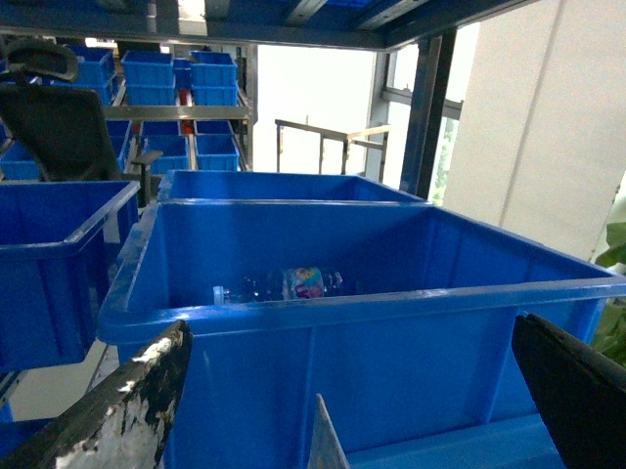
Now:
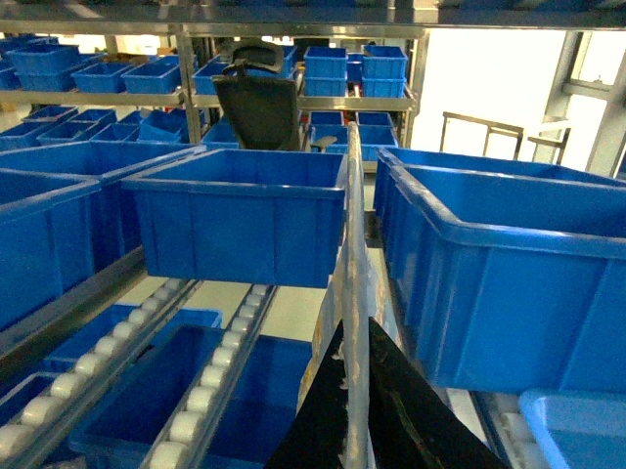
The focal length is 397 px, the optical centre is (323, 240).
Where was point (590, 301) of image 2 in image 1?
[303, 371]
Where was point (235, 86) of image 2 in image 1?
[16, 97]
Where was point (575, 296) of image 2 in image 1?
[285, 369]
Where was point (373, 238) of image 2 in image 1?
hidden
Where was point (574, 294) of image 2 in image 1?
[284, 368]
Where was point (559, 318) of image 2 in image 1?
[276, 394]
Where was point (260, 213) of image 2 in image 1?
out of view
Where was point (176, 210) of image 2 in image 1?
out of view
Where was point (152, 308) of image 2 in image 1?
out of view
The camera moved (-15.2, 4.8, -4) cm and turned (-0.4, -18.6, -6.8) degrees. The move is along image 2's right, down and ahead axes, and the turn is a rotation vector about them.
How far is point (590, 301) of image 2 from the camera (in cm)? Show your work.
Match in image 1: (303, 371)
Lens distortion: small
With the camera's turn undone = (303, 371) rotated by (0.4, 18.6, 6.8) degrees = (418, 376)
Parallax in x = 418 - 590 = -172 px
Pixels from centre = 418 - 323 = 95 px
Depth = (focal length * move right - pixels from centre * move ahead) / parallax = (397 * (-15.2) - 95 * (-4)) / (-172) = (-6034.4 - (-380)) / (-172) = -5654.4 / (-172) = 32.9 cm
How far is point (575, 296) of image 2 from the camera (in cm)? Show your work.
Match in image 1: (285, 369)
Lens distortion: small
With the camera's turn undone = (285, 369) rotated by (0.4, 18.6, 6.8) degrees = (400, 370)
Parallax in x = 400 - 575 = -175 px
Pixels from centre = 400 - 323 = 77 px
Depth = (focal length * move right - pixels from centre * move ahead) / parallax = (397 * (-15.2) - 77 * (-4)) / (-175) = (-6034.4 - (-308)) / (-175) = -5726.4 / (-175) = 32.7 cm
